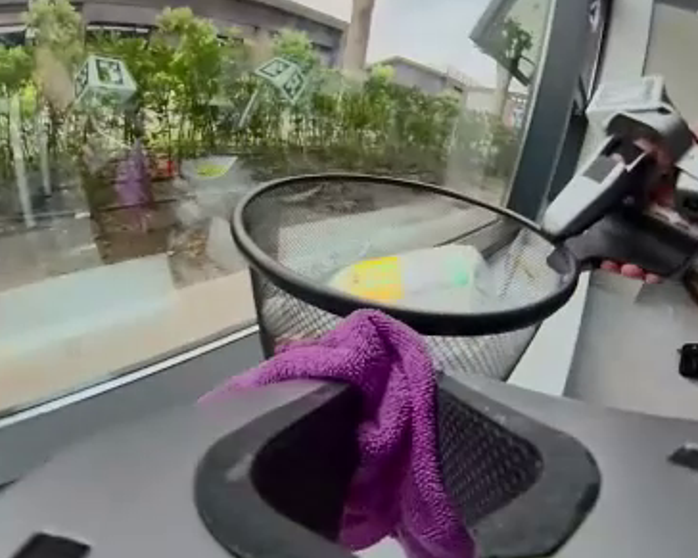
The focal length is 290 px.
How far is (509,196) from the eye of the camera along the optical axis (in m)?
0.83

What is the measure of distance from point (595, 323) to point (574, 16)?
120.7cm

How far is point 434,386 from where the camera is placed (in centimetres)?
10.2

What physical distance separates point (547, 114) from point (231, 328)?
97.8 cm

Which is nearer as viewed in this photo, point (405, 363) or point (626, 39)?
point (405, 363)

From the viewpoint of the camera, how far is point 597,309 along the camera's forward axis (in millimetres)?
1106

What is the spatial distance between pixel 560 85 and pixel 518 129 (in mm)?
195

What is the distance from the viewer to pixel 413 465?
0.11 metres

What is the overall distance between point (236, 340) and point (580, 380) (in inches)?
41.06

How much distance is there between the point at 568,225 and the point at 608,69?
1.72m

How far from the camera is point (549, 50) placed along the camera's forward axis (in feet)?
1.87

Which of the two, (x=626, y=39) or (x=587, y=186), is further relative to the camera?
(x=626, y=39)

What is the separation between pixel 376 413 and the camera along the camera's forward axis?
0.11 meters

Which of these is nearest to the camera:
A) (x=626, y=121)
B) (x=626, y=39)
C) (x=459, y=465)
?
(x=459, y=465)

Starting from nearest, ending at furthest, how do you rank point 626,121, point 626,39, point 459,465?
point 459,465
point 626,121
point 626,39

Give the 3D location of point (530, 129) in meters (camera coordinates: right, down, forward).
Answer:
(0.558, -0.455, 0.711)

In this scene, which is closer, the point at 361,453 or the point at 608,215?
the point at 361,453

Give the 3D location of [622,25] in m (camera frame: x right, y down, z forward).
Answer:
(1.396, -1.276, 0.738)

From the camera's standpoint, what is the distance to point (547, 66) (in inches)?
23.42

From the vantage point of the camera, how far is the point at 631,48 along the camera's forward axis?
2.507ft

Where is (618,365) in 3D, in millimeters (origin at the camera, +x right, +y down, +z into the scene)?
(1000, 373, 824)

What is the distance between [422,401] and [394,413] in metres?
0.01

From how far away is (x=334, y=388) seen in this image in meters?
0.10
